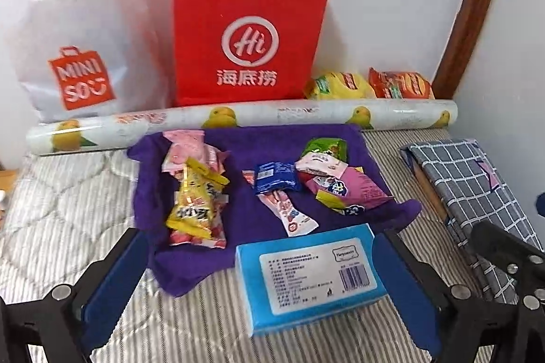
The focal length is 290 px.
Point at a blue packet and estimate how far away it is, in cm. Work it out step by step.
Pixel: (275, 178)
Endpoints: (254, 179), (297, 175)
Apparent size = sqrt((297 - 254)^2 + (179 - 175)^2) = 43 px
Physical size: about 5.7 cm
Depth = focal length * physical size / apparent size = 290 * 5.7 / 43 = 38.4 cm
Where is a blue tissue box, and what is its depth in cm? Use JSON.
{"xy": [308, 281], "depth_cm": 25.8}
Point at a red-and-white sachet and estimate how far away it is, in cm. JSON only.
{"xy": [289, 215], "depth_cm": 36.3}
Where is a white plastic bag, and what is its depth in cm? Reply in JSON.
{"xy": [78, 37], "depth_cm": 30.5}
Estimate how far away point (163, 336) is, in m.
0.247
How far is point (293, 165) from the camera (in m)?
0.381
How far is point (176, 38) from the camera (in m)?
0.380
